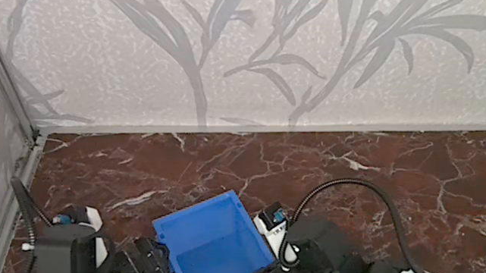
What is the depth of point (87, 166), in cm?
118.0
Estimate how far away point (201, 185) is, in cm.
114.3
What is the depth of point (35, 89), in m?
1.179
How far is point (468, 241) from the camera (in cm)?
106.5
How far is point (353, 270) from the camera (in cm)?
69.4
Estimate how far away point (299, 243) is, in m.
0.692
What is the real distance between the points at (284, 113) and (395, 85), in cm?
24.9
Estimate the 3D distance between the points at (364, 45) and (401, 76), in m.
0.116
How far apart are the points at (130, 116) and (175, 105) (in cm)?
11.4
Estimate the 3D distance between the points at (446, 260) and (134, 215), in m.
0.599
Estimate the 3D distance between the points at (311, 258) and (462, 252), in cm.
45.9
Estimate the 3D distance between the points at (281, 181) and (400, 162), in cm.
25.8
